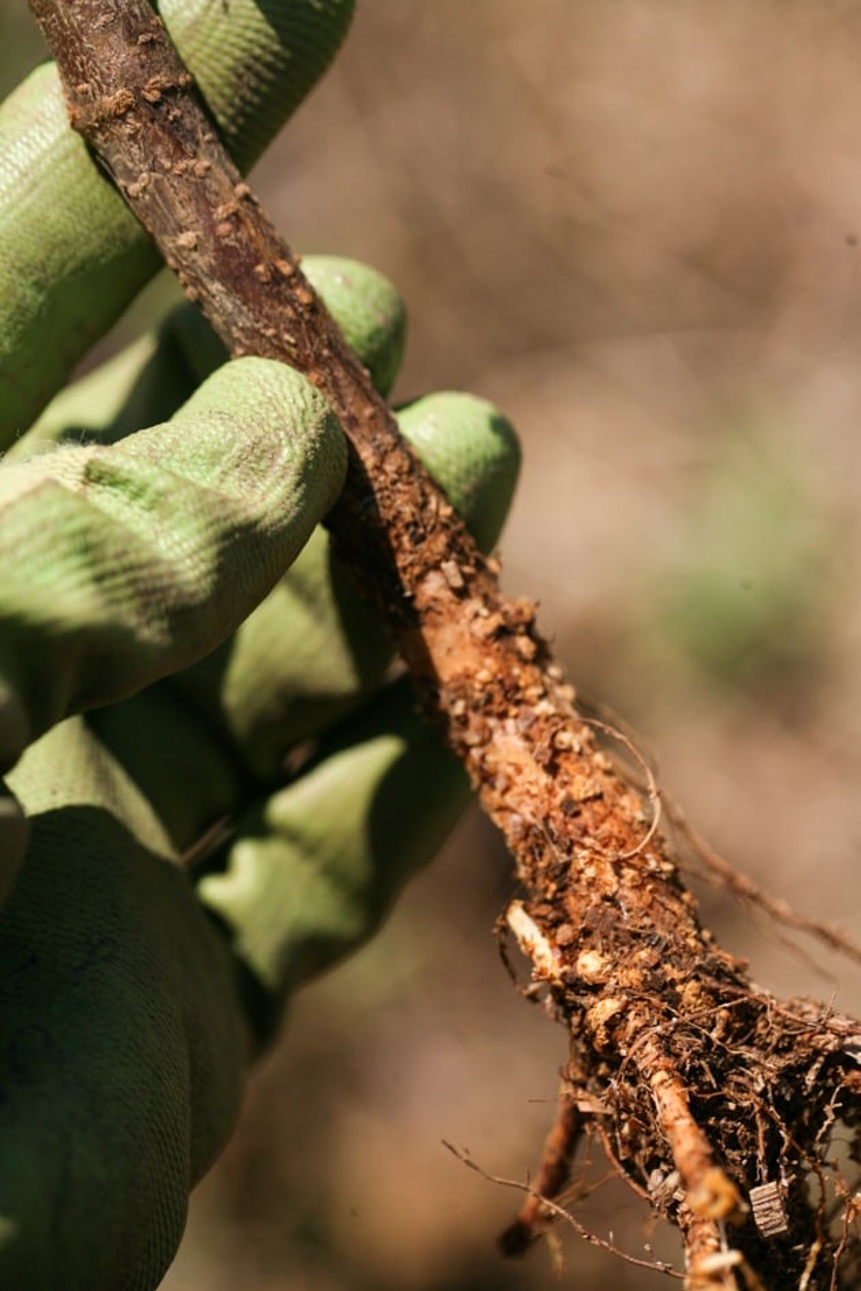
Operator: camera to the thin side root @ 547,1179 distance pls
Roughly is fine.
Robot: About 26 cm.
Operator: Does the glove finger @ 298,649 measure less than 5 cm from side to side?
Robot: Yes.
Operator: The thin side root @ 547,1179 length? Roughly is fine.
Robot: About 2 cm.
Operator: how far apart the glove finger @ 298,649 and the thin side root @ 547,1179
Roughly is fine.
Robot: About 9 cm.
